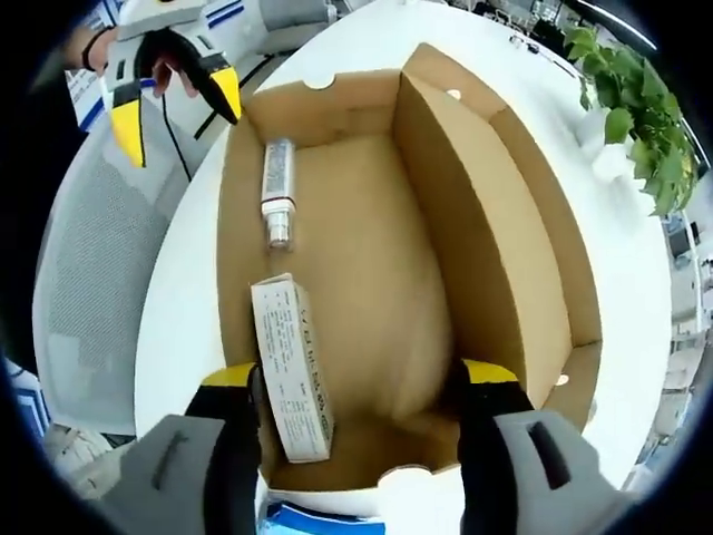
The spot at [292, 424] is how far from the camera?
Roughly 108 millimetres
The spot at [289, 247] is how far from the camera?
Roughly 195 millimetres
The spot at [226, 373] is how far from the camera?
Roughly 90 millimetres
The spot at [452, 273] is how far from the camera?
Roughly 172 millimetres
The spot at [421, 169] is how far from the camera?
Roughly 189 millimetres
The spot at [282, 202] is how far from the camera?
Roughly 185 millimetres
